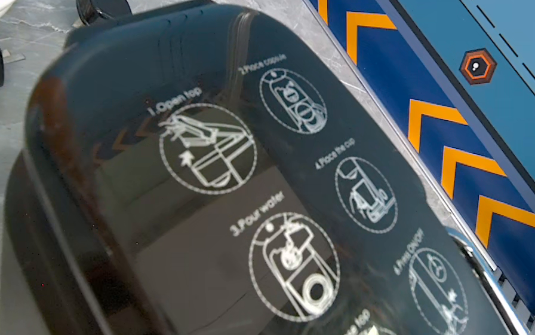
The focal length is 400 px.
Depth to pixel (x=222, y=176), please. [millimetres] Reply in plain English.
In this image, the depth of pixel (x=222, y=176) is roughly 101 mm.
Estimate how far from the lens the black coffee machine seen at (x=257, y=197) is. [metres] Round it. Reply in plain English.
The z-distance from the camera to the black coffee machine seen at (x=257, y=197) is 0.10 m.
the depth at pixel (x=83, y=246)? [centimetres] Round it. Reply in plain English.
Pixel (x=83, y=246) has a depth from the camera of 9 cm.
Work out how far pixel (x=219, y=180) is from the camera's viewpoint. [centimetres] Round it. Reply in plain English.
The camera is separated from pixel (x=219, y=180) by 10 cm.
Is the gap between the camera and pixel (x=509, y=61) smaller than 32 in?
yes
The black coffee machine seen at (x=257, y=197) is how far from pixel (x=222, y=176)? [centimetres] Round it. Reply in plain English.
Going straight from pixel (x=222, y=176) to the black coffee machine seen at (x=257, y=197) covers 1 cm.
